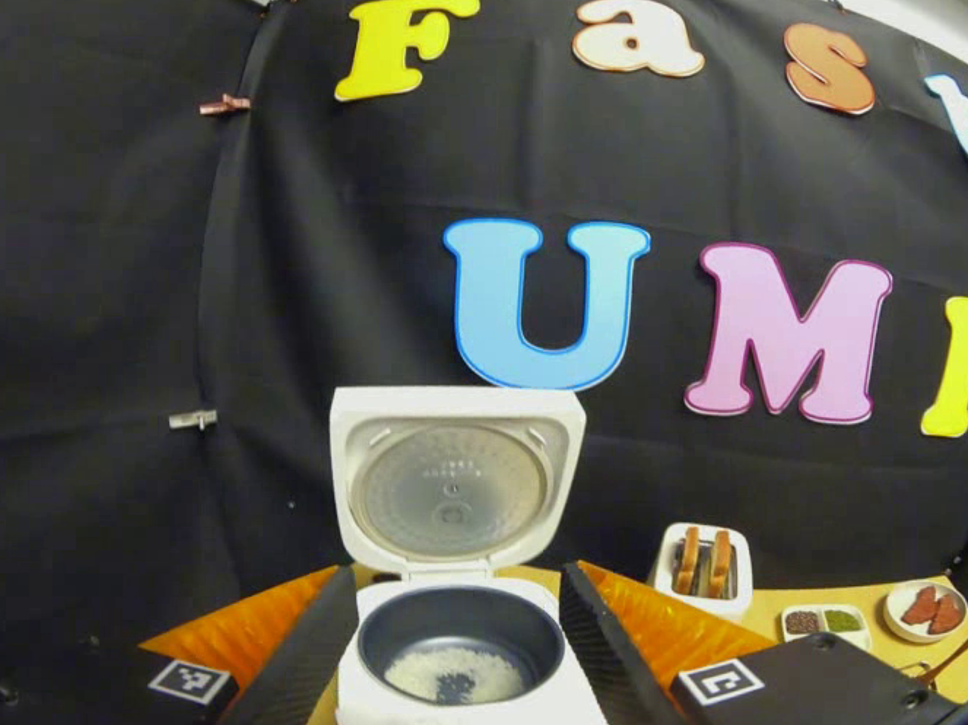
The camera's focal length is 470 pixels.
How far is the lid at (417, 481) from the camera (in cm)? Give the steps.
Physical span ≈ 23.9 cm
Opposite edges: (335, 481), (570, 481)
Span in pixels = 570 − 335 = 235 px
Distance from the camera = focal length × physical span / span in pixels = 470 × 23.9 / 235 = 47.8 cm
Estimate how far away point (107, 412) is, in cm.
65.0
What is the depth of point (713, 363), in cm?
63.3
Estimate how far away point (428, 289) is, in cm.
76.2
